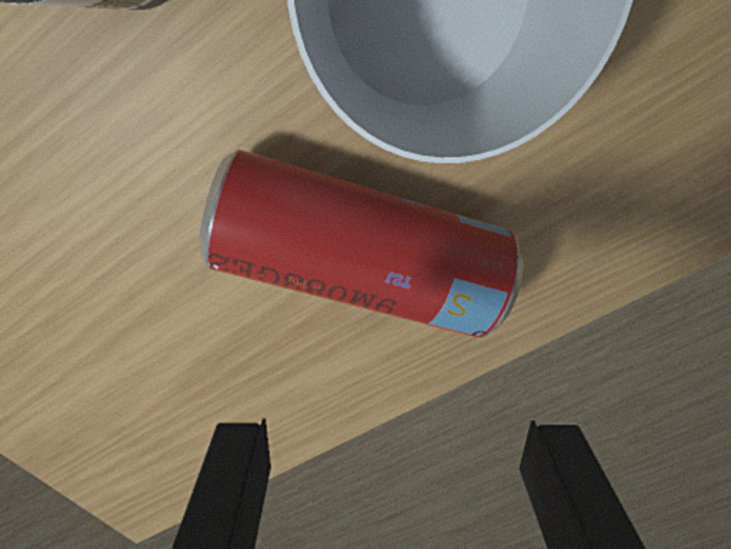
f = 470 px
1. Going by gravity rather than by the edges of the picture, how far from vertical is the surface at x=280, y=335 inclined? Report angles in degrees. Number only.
90
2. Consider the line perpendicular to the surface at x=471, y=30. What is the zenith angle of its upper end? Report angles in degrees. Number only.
0
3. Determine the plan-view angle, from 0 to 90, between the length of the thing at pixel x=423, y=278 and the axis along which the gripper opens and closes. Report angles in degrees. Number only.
16
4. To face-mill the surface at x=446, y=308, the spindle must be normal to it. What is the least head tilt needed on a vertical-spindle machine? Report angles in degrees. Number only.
12
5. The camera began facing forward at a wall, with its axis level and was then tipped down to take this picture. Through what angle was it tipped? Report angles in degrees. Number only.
62
